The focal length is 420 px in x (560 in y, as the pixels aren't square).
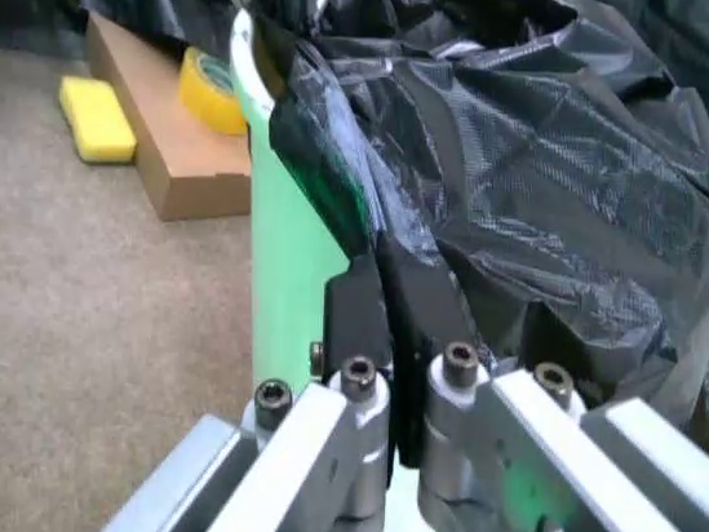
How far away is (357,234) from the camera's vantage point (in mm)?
133

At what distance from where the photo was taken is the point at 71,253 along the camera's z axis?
0.449 metres

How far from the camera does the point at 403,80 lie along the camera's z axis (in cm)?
18.9

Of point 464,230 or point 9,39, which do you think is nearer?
point 464,230

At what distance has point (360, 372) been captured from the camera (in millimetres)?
89

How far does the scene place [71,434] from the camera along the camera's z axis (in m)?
0.356

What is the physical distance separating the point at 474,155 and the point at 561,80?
5.2 centimetres

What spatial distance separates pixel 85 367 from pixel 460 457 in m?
0.418

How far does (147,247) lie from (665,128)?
0.515 meters

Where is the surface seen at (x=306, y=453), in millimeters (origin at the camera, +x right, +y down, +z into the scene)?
(-8, 23, 68)

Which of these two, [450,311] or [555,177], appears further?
[555,177]

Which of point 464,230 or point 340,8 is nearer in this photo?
point 464,230

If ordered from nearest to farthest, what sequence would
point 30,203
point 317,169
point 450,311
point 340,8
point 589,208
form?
point 450,311
point 317,169
point 589,208
point 340,8
point 30,203

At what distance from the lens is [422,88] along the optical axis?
189 mm

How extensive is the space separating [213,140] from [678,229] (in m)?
0.568

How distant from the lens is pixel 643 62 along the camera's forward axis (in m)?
0.215

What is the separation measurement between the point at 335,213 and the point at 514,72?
112mm

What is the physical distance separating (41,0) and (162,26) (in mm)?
160

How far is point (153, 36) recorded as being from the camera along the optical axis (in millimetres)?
661

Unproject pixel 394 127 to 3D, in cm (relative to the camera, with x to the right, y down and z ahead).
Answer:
(1.7, -4.5, 18.2)

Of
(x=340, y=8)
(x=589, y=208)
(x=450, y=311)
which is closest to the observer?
(x=450, y=311)

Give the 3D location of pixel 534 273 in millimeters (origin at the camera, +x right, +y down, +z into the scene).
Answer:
(66, 2, 157)

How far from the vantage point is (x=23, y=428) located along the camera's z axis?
339 mm
